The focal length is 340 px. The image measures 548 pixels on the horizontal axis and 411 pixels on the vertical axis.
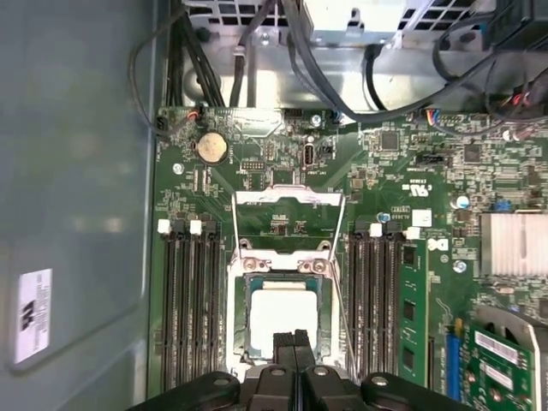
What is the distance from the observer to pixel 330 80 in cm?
25.3

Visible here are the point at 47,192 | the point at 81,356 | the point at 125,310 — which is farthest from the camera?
the point at 125,310

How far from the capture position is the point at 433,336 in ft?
0.75

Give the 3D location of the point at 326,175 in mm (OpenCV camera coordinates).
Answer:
(37, -23, 235)

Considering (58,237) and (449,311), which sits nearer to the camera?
(58,237)

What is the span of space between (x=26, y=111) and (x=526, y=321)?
0.24m

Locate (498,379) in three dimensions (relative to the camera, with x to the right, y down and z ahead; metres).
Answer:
(0.121, 0.092, 0.180)

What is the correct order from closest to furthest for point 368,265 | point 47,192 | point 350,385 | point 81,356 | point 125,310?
point 350,385 → point 47,192 → point 81,356 → point 125,310 → point 368,265

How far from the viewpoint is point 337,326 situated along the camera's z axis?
22.7cm

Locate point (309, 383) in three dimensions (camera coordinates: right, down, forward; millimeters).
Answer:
(11, 53, 103)

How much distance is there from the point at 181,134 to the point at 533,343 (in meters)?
0.23

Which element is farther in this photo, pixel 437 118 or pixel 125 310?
pixel 437 118

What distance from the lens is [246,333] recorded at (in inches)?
8.90

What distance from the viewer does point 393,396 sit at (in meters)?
0.10

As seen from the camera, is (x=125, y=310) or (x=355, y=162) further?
(x=355, y=162)

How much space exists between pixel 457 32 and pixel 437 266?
0.562 ft

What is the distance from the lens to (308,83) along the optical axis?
18.4 centimetres

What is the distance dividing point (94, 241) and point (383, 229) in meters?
0.17

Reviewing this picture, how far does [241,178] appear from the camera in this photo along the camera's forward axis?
0.768ft

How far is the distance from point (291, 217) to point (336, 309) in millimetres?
69

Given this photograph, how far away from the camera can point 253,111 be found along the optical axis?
0.777 ft

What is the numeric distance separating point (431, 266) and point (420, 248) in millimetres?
36

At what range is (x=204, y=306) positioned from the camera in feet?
0.75
